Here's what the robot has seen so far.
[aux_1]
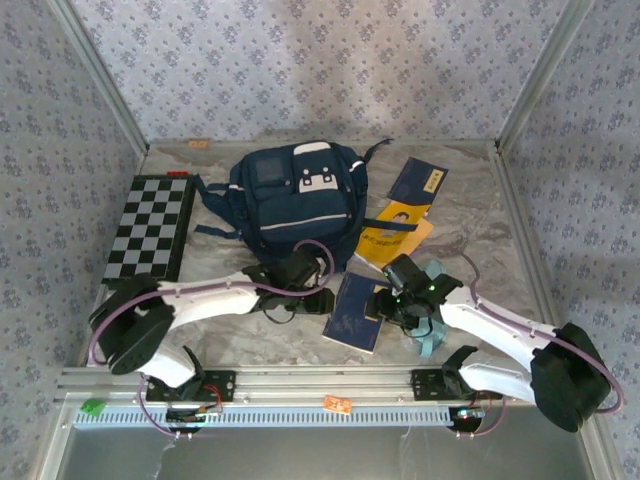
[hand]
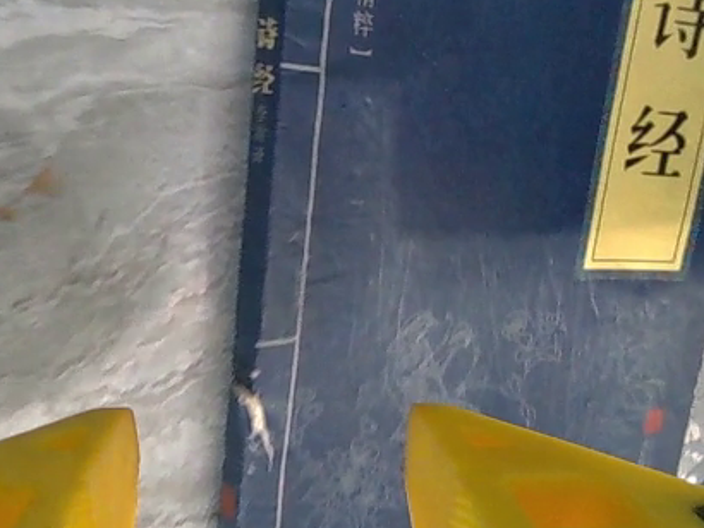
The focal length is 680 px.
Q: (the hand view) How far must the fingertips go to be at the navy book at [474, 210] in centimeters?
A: 7.3
